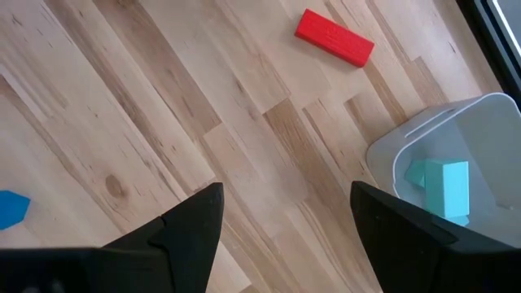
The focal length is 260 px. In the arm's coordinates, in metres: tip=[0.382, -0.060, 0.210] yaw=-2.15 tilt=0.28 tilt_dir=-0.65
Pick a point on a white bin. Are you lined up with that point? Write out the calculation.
White bin: pixel (491, 150)
Where the gripper would land: (270, 148)
Error right in the image ≈ 0.265 m
Error up in the image ≈ 0.000 m
Image right, in the arm's axes = (cos(yaw), sin(yaw)) = (cos(-2.15), sin(-2.15)) = (-0.547, -0.837)
Image up, in the arm's axes = (-sin(yaw), cos(yaw)) = (0.837, -0.547)
Move = error right × image right + error up × image up = 0.265 × (-0.547, -0.837) + 0.000 × (0.837, -0.547) = (-0.145, -0.222) m
New position = tip + move = (0.382, -0.060) + (-0.145, -0.222) = (0.237, -0.282) m
Distance to move = √((-0.145)² + (-0.222)²) = 0.265 m
Lined up (within 0.02 m)? 0.265 ≥ 0.02, so no
